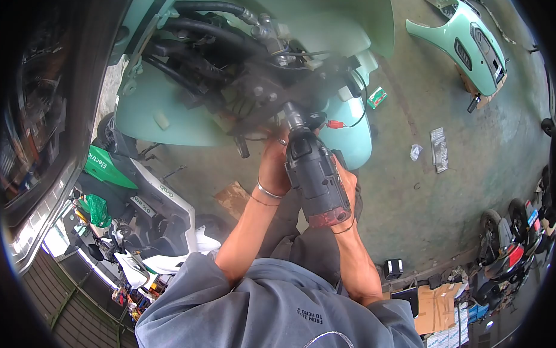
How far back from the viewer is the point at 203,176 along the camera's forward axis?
1580 mm

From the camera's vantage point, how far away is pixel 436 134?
878 millimetres

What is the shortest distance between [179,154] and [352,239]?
5.347 feet

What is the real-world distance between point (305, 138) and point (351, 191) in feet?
0.36

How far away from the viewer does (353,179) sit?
10.53 inches

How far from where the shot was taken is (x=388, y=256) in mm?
1622

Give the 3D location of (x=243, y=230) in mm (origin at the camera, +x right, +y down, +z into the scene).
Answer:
(-68, 109, 345)

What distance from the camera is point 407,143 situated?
0.98m

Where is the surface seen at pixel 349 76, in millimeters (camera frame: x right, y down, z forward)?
(88, -121, 195)

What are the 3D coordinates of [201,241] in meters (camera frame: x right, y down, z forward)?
(-0.654, 0.571, 1.408)

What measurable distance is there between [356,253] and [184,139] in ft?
1.26

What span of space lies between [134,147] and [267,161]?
1.52m

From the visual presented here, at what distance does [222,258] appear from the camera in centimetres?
35.6

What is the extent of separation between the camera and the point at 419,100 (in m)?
0.81

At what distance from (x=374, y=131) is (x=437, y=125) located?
0.50m

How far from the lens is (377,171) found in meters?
1.15

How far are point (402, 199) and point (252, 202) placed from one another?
1348 millimetres

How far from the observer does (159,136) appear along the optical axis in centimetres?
27.4
